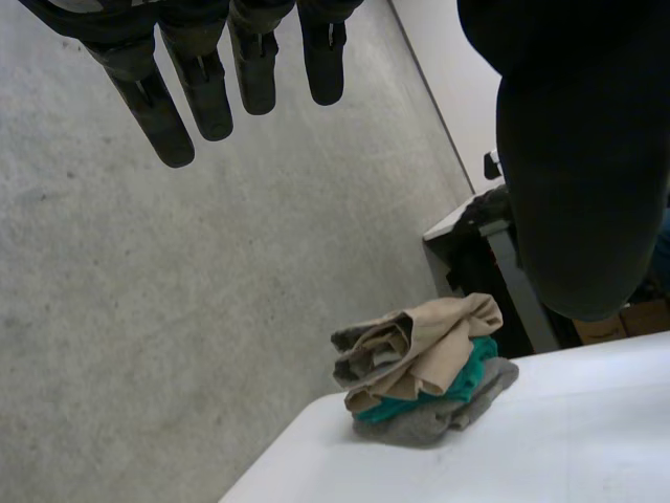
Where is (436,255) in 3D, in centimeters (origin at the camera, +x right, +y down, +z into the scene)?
(44.1, 0.1, 181.3)

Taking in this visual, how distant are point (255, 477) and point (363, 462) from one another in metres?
0.22

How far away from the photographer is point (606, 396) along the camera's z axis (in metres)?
0.49

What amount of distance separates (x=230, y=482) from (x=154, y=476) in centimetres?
14.5

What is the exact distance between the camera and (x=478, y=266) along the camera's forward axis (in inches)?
71.08

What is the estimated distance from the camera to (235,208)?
938mm

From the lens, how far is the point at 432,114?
251.7 cm

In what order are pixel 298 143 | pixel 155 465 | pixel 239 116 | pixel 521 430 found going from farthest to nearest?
pixel 298 143, pixel 239 116, pixel 155 465, pixel 521 430

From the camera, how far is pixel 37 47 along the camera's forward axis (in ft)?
2.27

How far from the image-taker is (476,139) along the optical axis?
237.9 centimetres

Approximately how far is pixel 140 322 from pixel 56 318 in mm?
125

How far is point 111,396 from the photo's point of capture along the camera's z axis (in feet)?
2.00

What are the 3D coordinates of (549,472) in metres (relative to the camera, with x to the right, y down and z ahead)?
(0.223, 0.227, 0.425)

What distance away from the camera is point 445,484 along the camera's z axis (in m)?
0.47

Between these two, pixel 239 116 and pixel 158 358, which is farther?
pixel 239 116

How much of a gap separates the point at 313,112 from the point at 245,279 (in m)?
0.71

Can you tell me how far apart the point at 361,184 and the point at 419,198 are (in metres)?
0.49

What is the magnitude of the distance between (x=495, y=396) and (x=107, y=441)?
0.56m

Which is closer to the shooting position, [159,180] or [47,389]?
[47,389]

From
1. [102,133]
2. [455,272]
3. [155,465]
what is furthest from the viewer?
[455,272]

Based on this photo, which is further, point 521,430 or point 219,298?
point 219,298

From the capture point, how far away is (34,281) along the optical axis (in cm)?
57.8

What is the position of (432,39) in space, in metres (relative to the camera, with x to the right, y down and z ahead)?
(0.558, -1.244, 2.354)
